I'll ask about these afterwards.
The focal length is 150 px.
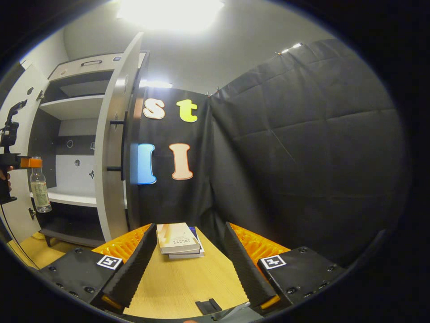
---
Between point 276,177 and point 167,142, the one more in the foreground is point 276,177.
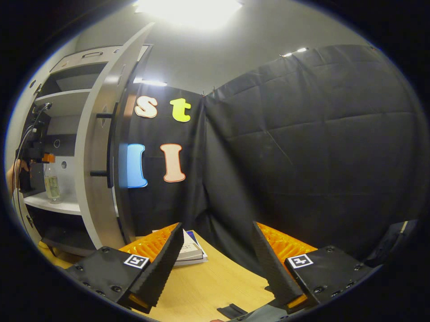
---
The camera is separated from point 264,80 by 0.816 metres.
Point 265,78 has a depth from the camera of 0.804 metres.
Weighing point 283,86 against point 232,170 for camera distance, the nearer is point 283,86.
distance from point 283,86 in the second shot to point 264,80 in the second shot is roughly 0.178 metres
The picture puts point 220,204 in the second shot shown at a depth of 1.065 metres.
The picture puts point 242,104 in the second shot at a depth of 0.975 metres.
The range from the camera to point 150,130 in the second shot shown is 1.004 metres.
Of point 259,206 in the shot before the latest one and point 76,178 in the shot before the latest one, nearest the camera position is point 76,178 in the shot before the latest one.
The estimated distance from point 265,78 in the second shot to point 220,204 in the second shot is 1.123 metres.
